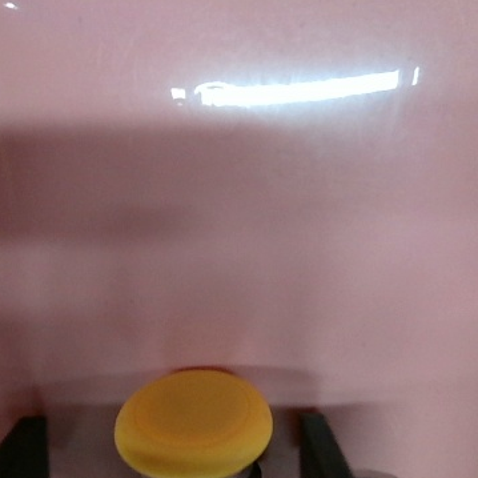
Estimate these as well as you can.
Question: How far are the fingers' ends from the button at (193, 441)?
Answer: approximately 1.6 inches

